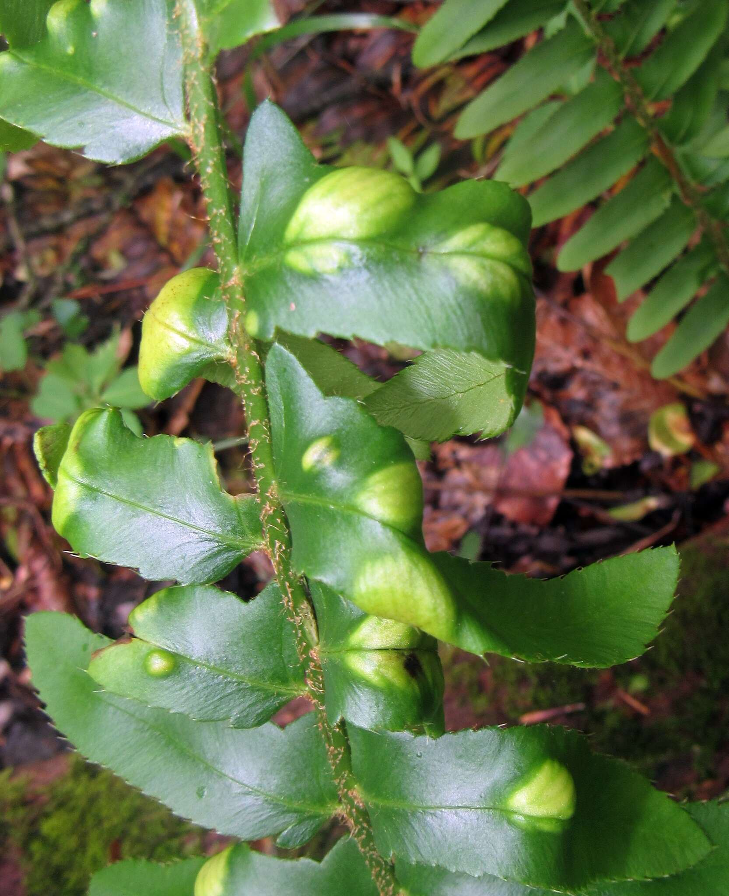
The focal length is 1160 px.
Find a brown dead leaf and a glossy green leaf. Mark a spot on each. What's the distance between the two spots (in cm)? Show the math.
Brown dead leaf: at (536, 475), depth ≈ 26.4 cm
Glossy green leaf: at (395, 564), depth ≈ 13.9 cm
Offset in the image plane ≈ 3.6 cm
Depth offset = 26.4 - 13.9 = 12.5 cm
Distance = √(offset in the image plane² + depth offset²) = √(3.6² + 12.5²) = 13.0 cm
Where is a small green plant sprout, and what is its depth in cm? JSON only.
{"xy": [89, 383], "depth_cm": 26.7}
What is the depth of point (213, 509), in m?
0.155
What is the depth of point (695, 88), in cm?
21.2
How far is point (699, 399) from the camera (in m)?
0.258
